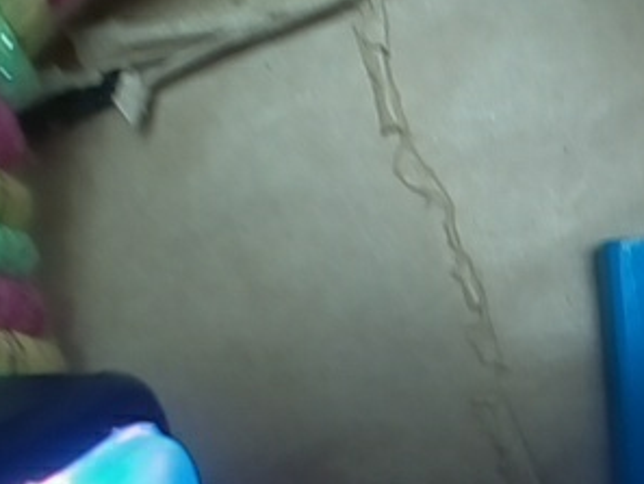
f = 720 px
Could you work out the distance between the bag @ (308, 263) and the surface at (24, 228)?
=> 0.049 metres
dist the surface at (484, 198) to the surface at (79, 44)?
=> 0.080 metres
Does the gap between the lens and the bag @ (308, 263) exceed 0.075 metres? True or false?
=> true
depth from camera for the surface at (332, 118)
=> 0.136 metres
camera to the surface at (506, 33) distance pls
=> 0.129 metres
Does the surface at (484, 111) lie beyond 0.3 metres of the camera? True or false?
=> false
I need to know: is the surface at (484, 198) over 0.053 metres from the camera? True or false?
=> true
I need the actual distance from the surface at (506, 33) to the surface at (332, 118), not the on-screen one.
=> 0.037 metres
